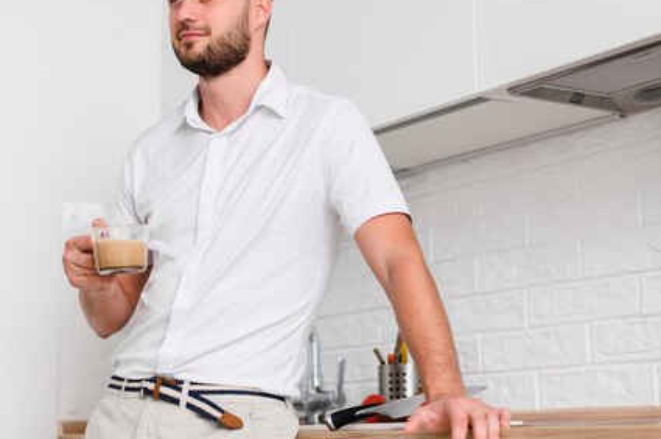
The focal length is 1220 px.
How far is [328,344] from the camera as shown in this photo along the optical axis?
319 cm

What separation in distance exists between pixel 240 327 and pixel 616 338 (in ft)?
2.74

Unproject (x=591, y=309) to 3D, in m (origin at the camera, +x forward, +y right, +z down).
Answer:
(2.51, 0.53, 0.18)

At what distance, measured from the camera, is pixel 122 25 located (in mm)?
3438

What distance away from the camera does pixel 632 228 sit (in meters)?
2.44

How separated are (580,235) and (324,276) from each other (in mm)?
687

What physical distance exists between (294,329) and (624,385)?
0.74m

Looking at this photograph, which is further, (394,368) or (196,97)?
(394,368)

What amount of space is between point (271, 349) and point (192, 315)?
0.48ft

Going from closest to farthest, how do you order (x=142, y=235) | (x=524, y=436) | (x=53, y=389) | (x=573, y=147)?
1. (x=524, y=436)
2. (x=142, y=235)
3. (x=573, y=147)
4. (x=53, y=389)

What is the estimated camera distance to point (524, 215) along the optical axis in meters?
2.68

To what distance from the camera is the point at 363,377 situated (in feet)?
10.0

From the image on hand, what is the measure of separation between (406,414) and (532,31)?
69cm

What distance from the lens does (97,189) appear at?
130 inches

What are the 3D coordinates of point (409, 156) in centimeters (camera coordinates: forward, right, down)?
(282, 18, -15)

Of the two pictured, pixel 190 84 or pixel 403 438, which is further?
pixel 190 84

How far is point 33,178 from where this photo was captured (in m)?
3.21

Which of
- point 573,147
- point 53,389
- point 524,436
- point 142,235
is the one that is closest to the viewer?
point 524,436

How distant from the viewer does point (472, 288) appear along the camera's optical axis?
279cm

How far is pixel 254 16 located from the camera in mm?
2334

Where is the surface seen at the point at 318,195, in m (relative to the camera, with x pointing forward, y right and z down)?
(2.10, -0.02, -0.04)

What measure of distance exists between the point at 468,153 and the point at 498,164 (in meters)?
0.09

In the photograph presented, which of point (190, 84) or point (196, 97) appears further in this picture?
point (190, 84)
